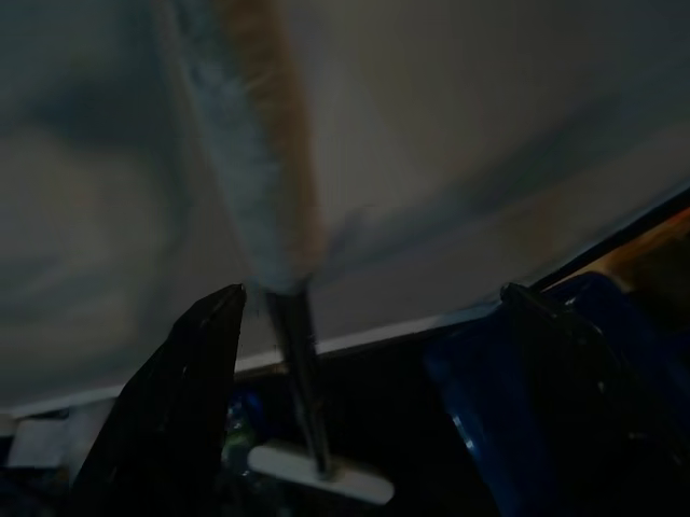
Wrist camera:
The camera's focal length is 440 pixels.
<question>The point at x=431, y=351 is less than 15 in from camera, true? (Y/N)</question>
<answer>N</answer>
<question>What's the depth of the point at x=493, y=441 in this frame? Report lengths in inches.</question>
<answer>24.2 in</answer>
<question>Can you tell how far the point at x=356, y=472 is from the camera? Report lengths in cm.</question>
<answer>54.8 cm</answer>
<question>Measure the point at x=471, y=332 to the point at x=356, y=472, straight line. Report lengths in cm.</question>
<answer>23.8 cm</answer>
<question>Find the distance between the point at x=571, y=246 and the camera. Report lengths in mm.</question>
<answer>368 mm</answer>
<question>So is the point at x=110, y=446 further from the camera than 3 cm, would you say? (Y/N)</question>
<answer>Y</answer>
